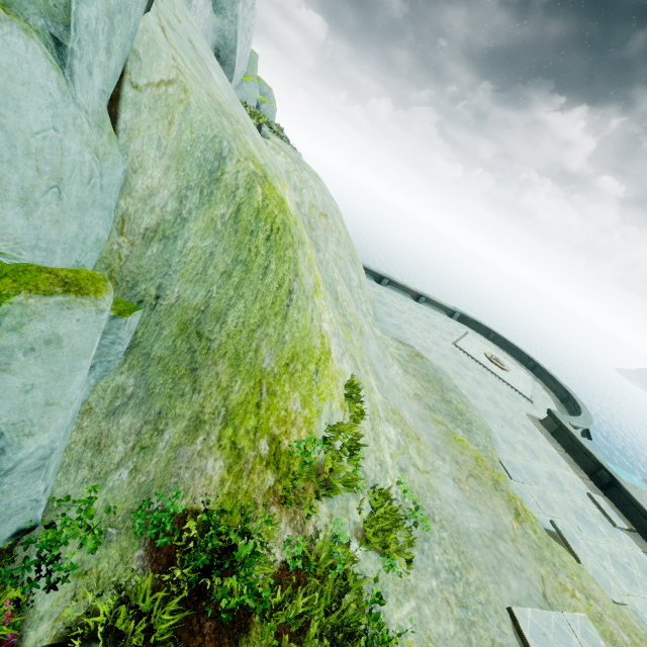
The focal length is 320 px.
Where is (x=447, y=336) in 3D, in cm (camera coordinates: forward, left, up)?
(2261, -866, -88)

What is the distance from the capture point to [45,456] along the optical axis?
8.52ft

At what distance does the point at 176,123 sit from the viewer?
3.54 metres

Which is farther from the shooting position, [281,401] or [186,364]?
[281,401]

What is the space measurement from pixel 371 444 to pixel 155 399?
4895 mm

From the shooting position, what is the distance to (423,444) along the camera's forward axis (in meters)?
9.27

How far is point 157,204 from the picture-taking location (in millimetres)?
3631

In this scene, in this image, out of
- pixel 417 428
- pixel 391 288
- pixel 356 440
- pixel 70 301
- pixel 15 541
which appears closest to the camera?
pixel 70 301

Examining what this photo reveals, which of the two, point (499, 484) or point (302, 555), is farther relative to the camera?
point (499, 484)

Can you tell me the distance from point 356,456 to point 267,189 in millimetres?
4840

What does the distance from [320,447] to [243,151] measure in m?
4.63

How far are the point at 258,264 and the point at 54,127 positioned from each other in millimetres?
2307

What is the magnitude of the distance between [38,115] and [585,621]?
11.9m

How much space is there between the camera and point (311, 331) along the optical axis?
5383 millimetres

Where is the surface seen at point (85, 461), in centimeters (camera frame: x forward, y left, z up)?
(369, 272, -157)

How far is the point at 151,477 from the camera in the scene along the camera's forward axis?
3.89 metres

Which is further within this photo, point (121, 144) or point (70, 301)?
point (121, 144)

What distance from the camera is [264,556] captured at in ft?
13.6

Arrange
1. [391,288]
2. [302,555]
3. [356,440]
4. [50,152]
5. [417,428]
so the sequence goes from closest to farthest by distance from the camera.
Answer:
[50,152]
[302,555]
[356,440]
[417,428]
[391,288]

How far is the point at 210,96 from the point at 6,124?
2581mm

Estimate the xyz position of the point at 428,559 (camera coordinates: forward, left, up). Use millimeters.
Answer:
(6328, -2047, -4618)

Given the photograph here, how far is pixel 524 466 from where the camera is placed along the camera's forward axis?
12672 mm

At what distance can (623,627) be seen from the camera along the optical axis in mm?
7441
